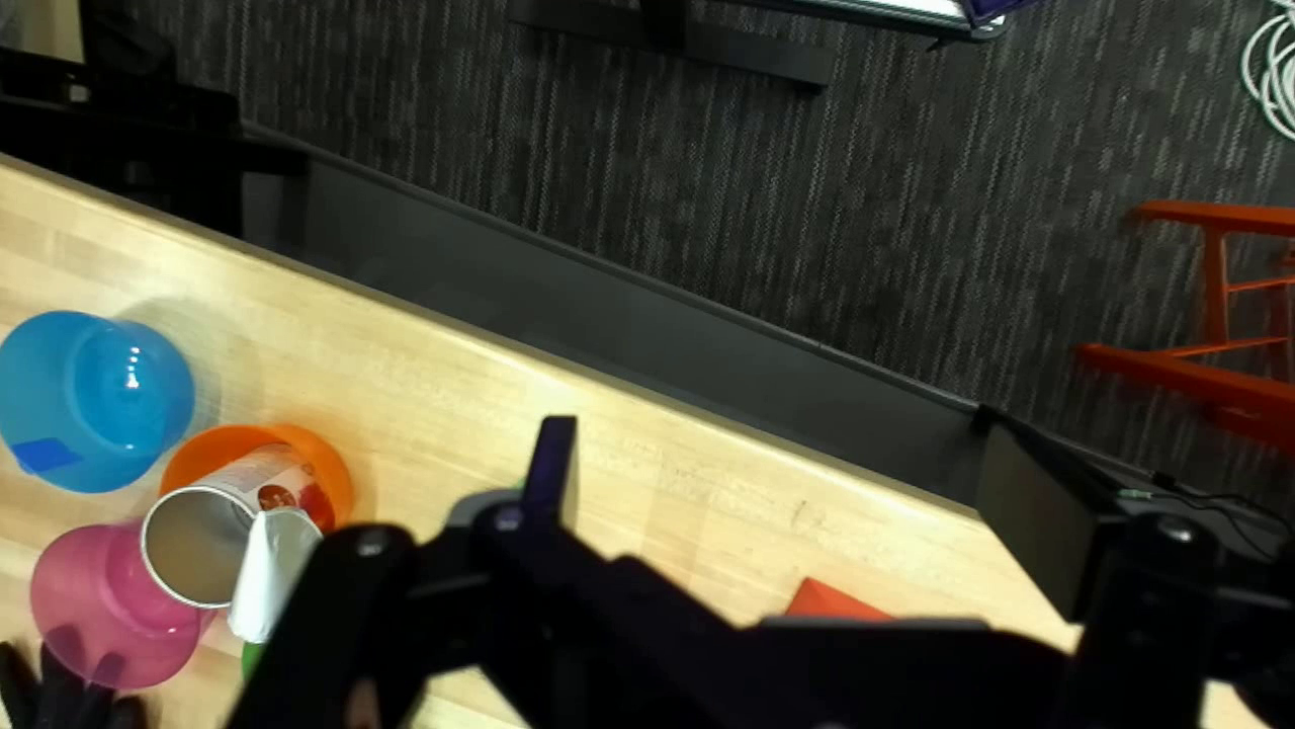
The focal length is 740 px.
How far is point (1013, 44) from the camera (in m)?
1.293
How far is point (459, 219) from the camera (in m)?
1.463
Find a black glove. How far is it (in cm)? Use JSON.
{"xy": [52, 695], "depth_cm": 53.9}
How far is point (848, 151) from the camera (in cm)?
134.4
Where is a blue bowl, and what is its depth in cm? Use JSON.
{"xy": [96, 381], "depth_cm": 51.3}
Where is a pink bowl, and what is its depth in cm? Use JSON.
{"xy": [118, 631], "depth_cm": 53.8}
